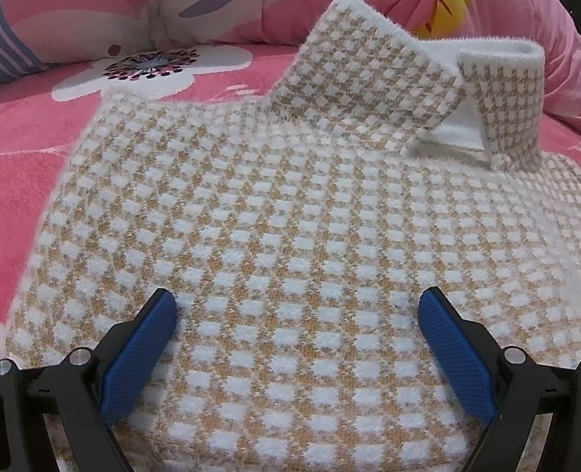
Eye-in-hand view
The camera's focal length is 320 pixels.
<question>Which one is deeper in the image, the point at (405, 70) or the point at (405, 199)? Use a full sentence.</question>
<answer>In terms of distance to the camera, between the point at (405, 199) and the point at (405, 70) the larger belongs to the point at (405, 70).</answer>
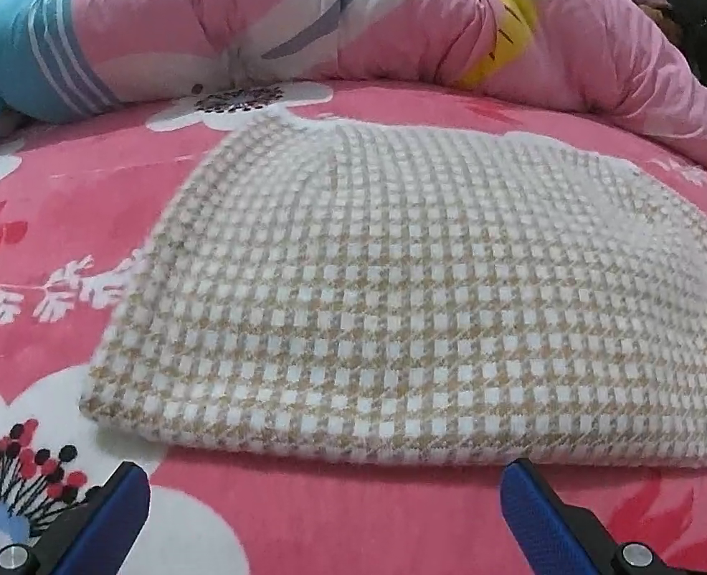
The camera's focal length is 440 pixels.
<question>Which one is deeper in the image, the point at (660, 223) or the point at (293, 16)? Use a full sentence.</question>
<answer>In terms of distance to the camera, between the point at (293, 16) and the point at (660, 223) the larger belongs to the point at (293, 16).</answer>
